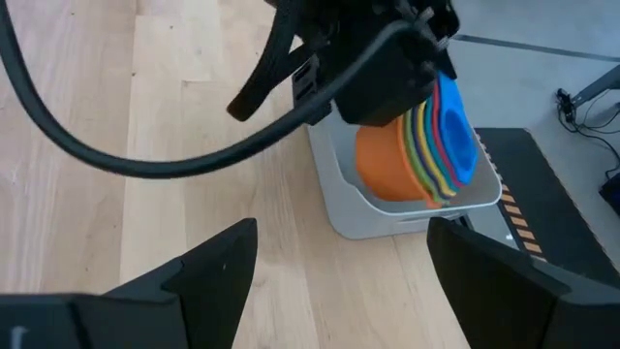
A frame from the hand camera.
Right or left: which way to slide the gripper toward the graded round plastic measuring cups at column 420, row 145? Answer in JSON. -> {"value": "right"}
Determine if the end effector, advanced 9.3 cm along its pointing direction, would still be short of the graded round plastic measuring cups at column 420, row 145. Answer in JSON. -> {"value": true}
